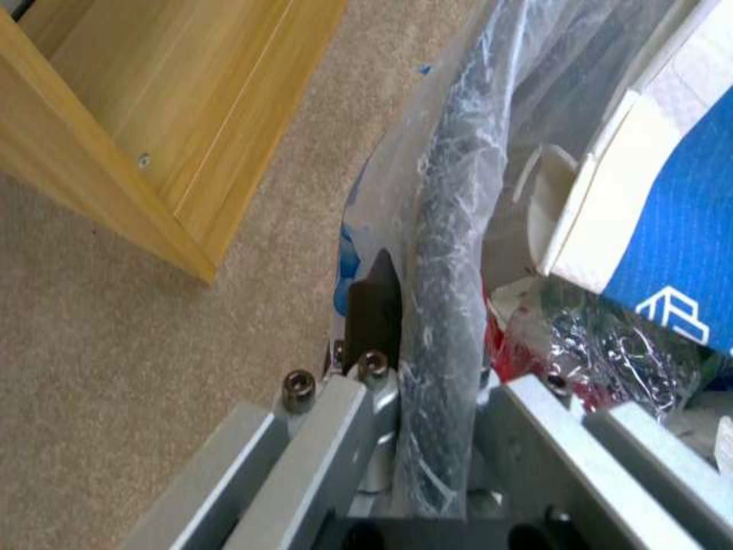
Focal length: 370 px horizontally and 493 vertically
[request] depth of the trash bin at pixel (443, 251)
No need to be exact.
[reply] Approximately 91 millimeters.
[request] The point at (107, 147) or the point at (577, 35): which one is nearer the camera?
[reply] Closer: the point at (577, 35)
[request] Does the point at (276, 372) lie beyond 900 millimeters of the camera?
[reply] no
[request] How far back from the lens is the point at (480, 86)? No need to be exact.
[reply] Around 100 millimeters.
